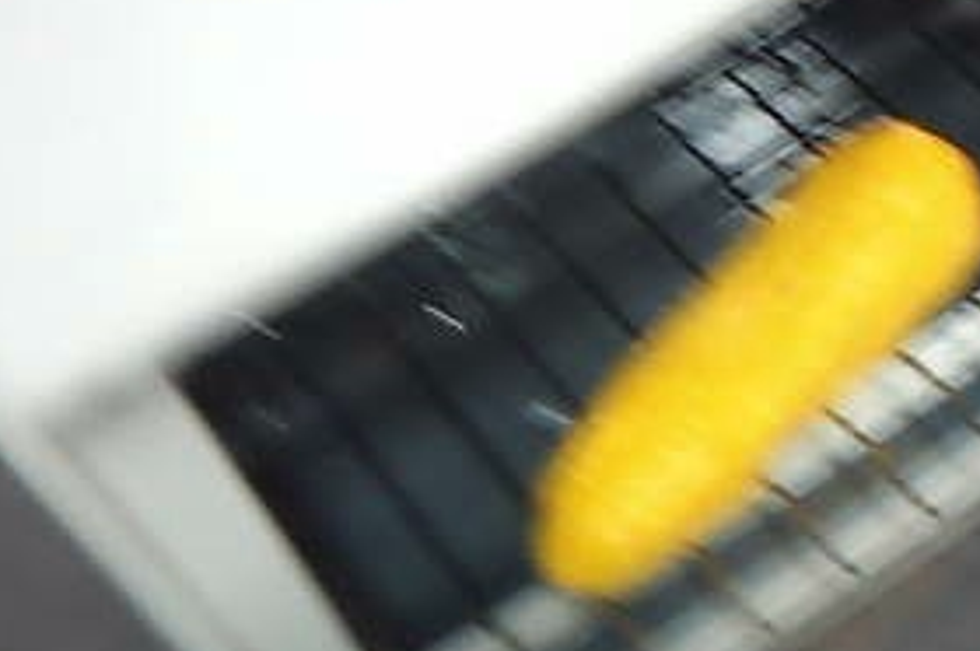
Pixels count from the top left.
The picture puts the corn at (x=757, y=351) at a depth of 34.1 centimetres.
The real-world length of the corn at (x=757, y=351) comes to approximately 13.3 centimetres.
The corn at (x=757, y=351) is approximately 4.0 centimetres in width.
